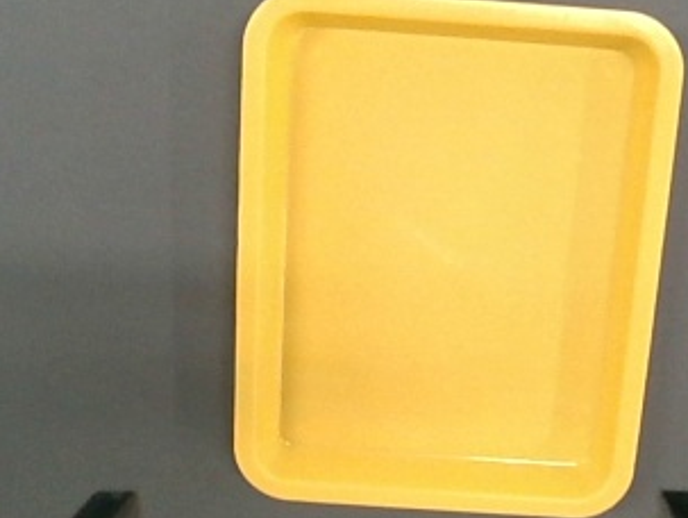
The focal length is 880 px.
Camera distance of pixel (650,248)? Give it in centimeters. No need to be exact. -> 53cm.
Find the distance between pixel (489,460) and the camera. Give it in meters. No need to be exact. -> 0.61m.
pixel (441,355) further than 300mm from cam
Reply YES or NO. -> YES.
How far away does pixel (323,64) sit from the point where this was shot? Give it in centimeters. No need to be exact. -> 55cm.
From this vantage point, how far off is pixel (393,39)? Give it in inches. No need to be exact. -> 21in.
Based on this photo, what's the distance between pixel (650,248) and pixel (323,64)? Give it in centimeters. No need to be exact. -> 23cm.
